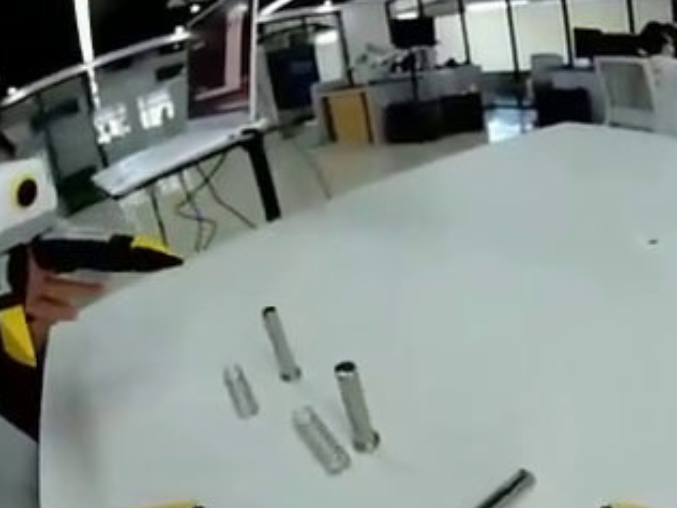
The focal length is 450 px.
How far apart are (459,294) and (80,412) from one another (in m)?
0.358

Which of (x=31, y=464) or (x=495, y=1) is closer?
(x=31, y=464)

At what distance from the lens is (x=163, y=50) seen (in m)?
4.907

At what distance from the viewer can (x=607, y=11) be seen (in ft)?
13.212

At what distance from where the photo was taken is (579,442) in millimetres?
204

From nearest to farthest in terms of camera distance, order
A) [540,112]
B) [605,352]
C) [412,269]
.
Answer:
[605,352] → [412,269] → [540,112]

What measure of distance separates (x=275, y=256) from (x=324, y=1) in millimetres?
5834

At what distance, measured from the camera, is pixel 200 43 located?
2.675 feet

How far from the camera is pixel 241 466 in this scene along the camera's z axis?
0.827ft

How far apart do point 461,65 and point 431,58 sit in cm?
39.1

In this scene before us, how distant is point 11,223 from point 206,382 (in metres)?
0.201

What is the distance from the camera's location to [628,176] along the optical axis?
0.582 m

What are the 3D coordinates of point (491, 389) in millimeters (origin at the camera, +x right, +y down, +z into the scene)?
(95, 83, 263)

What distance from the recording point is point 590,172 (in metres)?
0.628

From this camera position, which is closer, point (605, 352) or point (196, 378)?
point (605, 352)

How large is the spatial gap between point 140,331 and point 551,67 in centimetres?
510.4

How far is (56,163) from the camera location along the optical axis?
15.505ft

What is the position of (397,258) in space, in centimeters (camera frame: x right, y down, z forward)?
(6.2, 0.4, 47.6)

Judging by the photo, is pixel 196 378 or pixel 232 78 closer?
pixel 196 378

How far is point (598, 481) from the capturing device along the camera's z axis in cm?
17.8

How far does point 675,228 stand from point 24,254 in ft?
2.051

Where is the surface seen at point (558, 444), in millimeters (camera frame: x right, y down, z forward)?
(118, 101, 208)

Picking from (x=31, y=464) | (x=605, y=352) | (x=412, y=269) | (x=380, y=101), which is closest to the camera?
(x=605, y=352)
